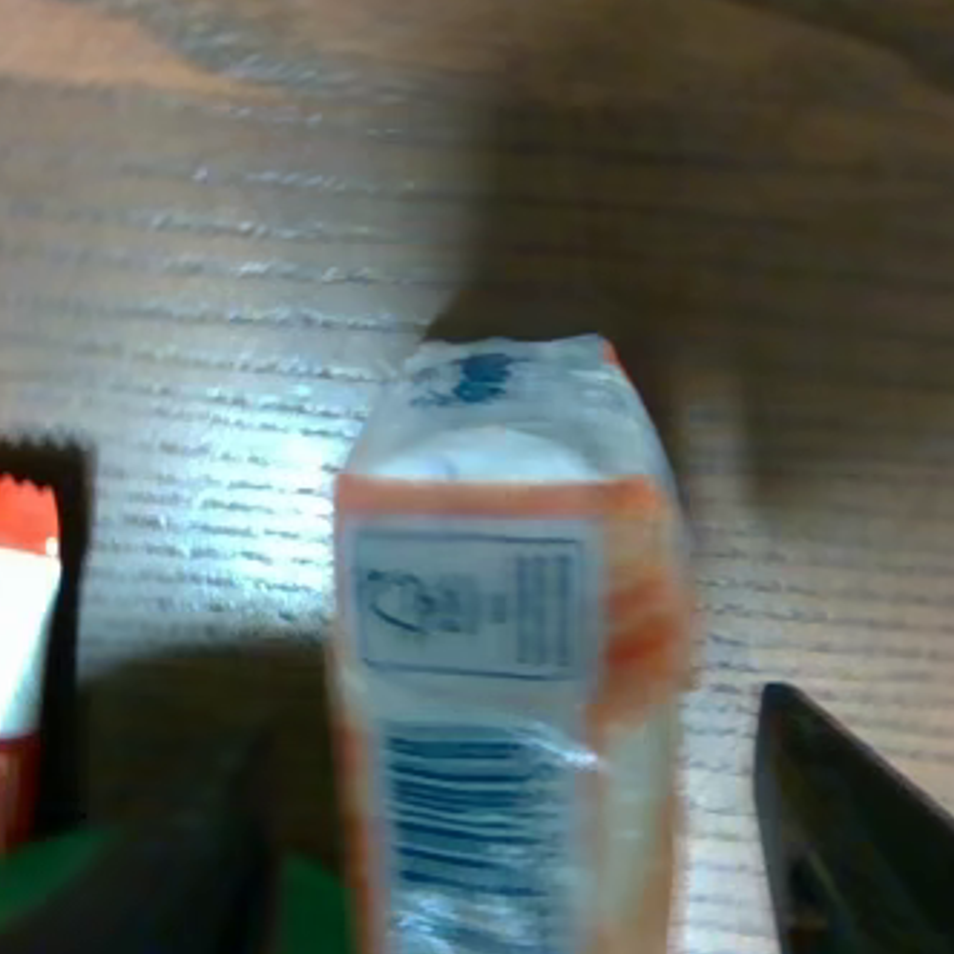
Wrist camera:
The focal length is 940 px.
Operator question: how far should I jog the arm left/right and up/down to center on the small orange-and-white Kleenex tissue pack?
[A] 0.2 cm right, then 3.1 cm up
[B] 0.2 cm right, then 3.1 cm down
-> [A] 0.2 cm right, then 3.1 cm up
